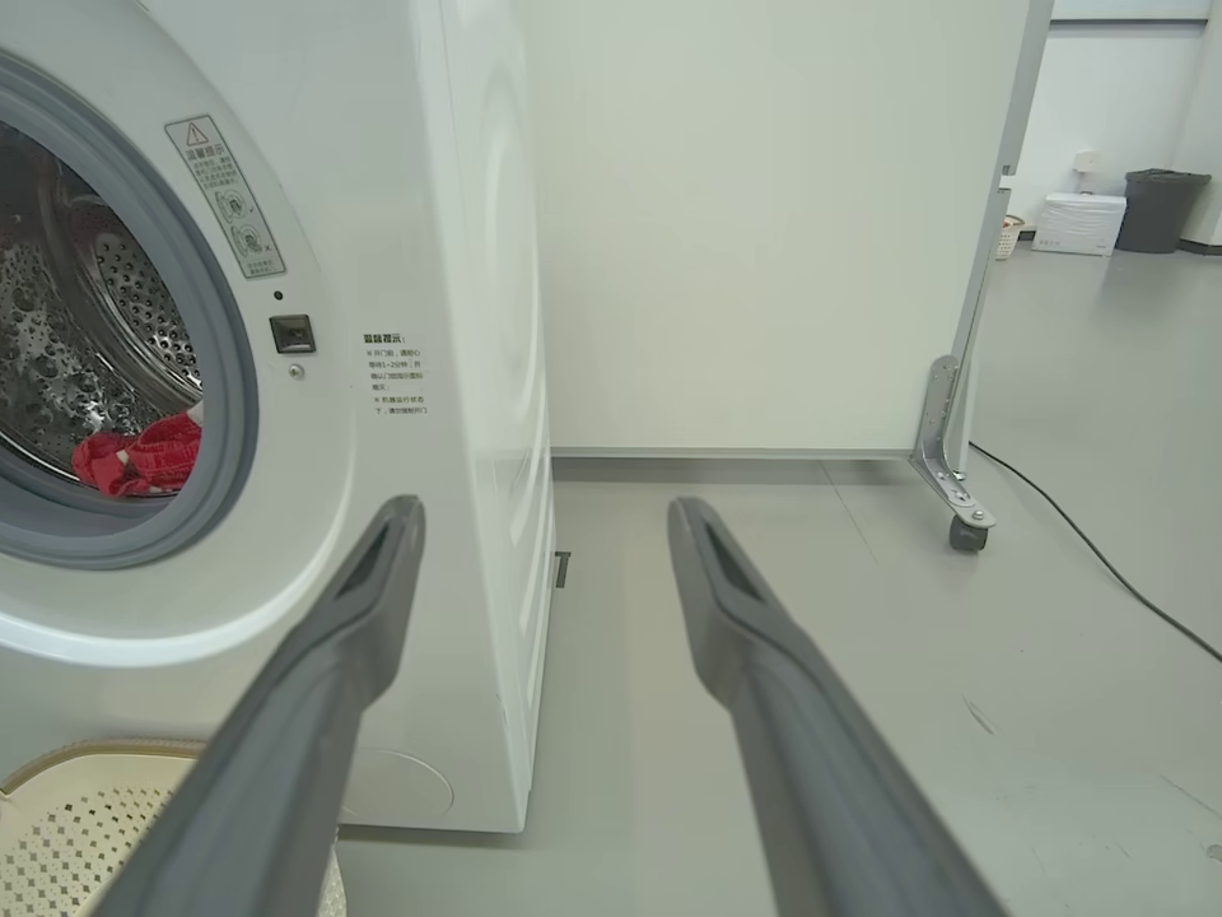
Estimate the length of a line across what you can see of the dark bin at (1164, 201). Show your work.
Physical size: about 30.4 cm
Edge pixels: (1157, 252), (1169, 170)
Size in the image = sqrt((1169 - 1157)^2 + (252 - 170)^2) = 83 px
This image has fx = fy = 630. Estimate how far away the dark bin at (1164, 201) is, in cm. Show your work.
Distance = focal length * physical size / size in the image = 630 * 30.4 / 83 = 230.7 cm
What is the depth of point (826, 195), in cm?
80.5
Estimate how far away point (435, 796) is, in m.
0.528
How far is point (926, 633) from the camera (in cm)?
76.3
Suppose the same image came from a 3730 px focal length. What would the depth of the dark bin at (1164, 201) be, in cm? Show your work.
Distance = focal length * physical size / size in the image = 3730 * 30.4 / 83 = 1366.2 cm
